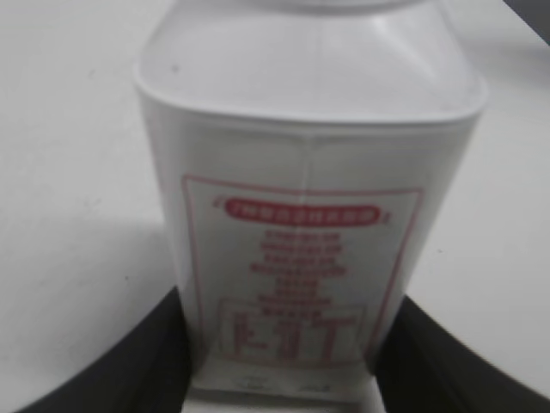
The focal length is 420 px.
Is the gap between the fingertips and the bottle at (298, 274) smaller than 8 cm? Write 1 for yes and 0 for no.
1

